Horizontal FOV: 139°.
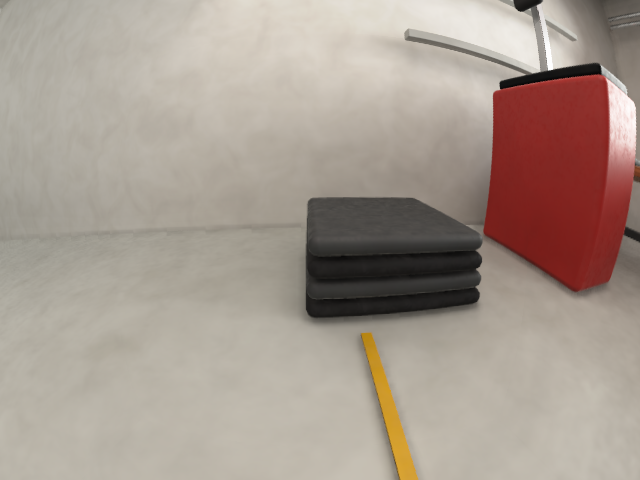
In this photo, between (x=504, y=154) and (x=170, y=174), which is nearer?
(x=504, y=154)

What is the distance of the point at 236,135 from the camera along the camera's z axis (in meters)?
1.943

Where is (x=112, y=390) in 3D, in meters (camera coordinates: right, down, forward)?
(-0.670, 0.486, 0.568)

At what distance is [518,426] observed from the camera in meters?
0.452

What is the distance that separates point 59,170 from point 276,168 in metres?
2.580

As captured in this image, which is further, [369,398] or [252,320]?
[252,320]

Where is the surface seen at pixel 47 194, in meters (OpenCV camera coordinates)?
(-3.261, -0.544, 1.916)

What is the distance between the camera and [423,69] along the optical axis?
180.7 cm

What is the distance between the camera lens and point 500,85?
1.505 metres

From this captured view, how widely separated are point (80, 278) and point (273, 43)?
2.255 metres

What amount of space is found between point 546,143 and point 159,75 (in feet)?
9.817

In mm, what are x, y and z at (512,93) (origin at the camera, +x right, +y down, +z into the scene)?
(1399, -1065, 1352)

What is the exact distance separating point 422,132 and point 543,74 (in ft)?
3.746

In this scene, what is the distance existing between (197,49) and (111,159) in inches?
51.22

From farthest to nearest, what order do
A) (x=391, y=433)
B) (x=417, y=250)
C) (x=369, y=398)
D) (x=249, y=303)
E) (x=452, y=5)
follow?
(x=452, y=5) > (x=249, y=303) > (x=417, y=250) > (x=369, y=398) > (x=391, y=433)

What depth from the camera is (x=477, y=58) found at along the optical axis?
1.750 metres

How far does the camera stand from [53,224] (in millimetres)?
2043

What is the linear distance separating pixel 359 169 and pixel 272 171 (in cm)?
70.6

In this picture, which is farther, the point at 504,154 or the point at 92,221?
the point at 92,221

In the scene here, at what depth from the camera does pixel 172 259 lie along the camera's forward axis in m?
1.578

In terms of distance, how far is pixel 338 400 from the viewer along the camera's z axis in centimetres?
64.8

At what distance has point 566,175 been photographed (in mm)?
1025

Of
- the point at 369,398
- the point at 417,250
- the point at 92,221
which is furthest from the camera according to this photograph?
the point at 92,221
